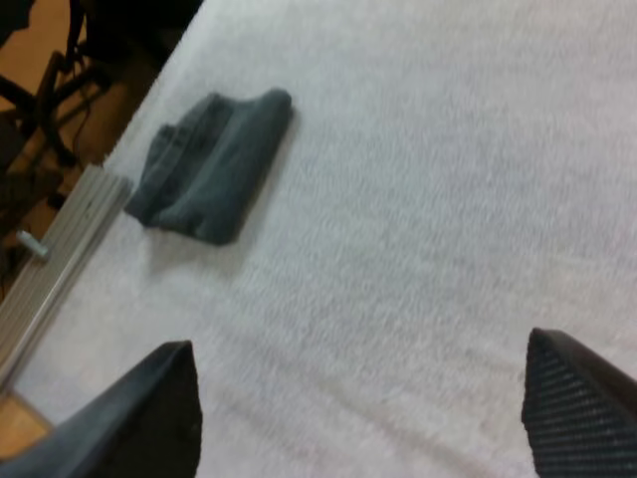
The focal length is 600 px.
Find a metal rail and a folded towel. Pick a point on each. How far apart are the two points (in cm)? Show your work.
Metal rail: pixel (60, 254), depth: about 68.1 cm
Folded towel: pixel (215, 164), depth: about 59.9 cm
Gap across the image: about 20.7 cm
Depth gap = 68.1 - 59.9 = 8.2 cm
Straight-line distance = sqrt(gap across the image^2 + depth gap^2) = sqrt(20.7^2 + 8.2^2) = 22.3 cm
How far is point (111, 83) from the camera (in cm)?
214.0
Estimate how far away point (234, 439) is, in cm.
47.6
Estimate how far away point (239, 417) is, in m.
0.483
